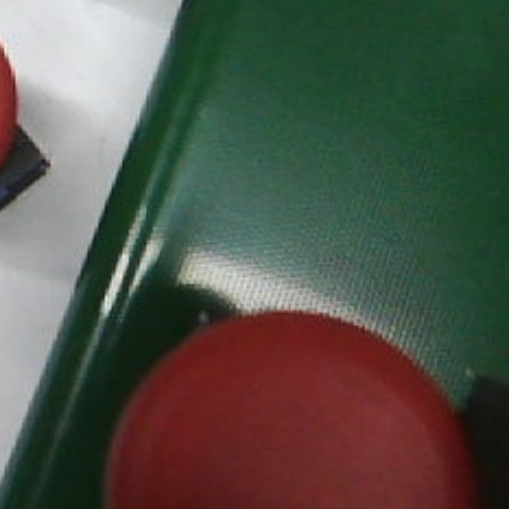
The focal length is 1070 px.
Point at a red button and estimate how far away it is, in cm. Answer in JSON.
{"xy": [293, 503], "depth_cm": 10.4}
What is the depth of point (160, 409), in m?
0.107
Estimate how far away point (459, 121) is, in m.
0.191
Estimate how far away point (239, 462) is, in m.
0.104
